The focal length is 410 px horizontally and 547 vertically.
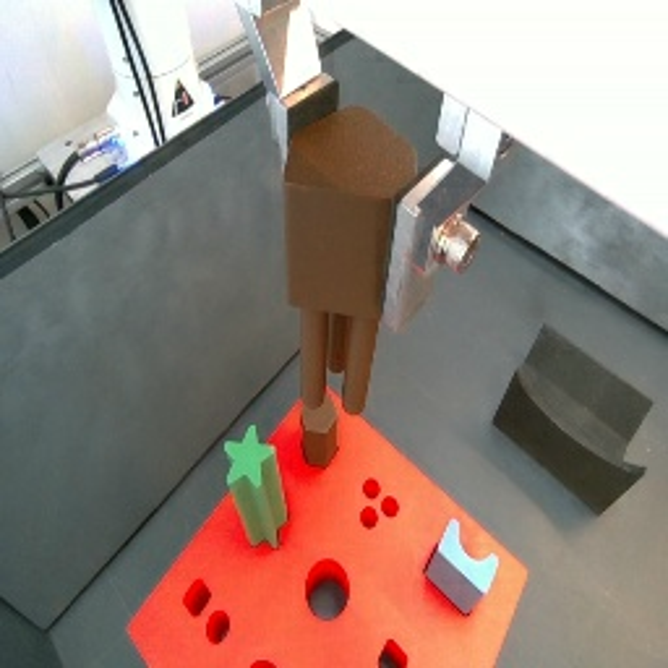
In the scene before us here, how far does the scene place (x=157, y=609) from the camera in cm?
32.3

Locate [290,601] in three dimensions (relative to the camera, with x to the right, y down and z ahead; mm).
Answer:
(-28, 159, 325)

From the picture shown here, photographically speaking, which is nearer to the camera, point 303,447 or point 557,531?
point 303,447

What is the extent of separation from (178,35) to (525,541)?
600mm

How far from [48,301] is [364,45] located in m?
0.443

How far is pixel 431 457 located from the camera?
1.426ft

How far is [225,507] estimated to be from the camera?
36.2 centimetres

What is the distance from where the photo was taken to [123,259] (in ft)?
1.275

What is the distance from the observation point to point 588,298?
536 millimetres

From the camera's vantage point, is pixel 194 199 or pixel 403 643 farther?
pixel 194 199

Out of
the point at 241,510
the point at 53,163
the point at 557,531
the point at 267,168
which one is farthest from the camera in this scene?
the point at 53,163

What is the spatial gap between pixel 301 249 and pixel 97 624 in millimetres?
373

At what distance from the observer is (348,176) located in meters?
0.127

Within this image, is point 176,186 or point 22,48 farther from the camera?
point 22,48

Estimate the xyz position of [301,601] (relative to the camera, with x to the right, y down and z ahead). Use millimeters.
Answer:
(-20, 159, 325)

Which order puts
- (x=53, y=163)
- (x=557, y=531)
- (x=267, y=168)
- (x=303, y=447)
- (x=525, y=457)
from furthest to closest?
(x=53, y=163) > (x=267, y=168) > (x=525, y=457) > (x=557, y=531) > (x=303, y=447)

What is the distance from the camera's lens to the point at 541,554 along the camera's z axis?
386 mm

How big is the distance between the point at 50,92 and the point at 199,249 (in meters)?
0.556

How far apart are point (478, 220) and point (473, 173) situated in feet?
1.826

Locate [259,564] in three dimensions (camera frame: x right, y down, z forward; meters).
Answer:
(-0.055, 0.142, 0.339)

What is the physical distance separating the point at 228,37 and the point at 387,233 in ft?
3.397

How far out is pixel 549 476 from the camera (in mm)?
423

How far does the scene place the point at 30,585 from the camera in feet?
1.152
